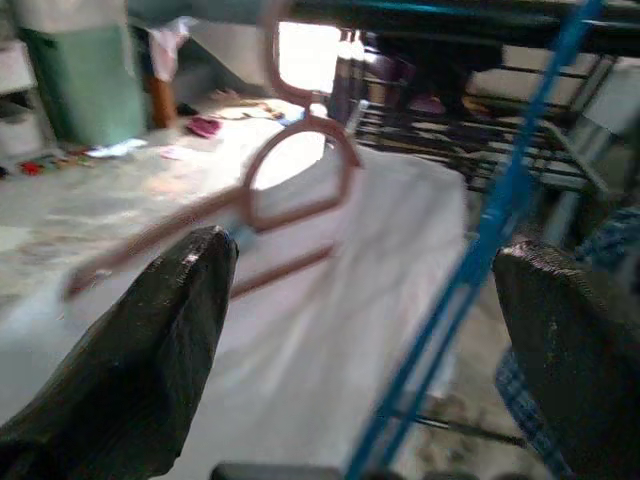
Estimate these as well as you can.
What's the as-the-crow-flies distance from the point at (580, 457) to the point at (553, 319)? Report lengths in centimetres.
2.4 cm.
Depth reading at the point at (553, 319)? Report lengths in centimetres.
7.6 cm.
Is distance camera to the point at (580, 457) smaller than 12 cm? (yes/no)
Yes.
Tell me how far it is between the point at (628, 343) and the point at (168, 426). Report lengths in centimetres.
7.4 cm.
